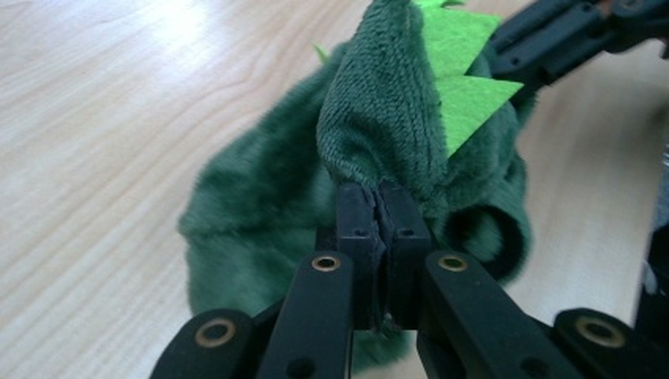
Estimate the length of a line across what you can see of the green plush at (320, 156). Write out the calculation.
True size ≈ 11.6 cm
Edges: (202, 173), (518, 129)
Apparent size = √((518 − 202)² + (173 − 129)²) = 319 px
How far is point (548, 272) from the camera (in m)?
0.178
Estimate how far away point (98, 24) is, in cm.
22.9
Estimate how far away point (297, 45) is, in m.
0.237
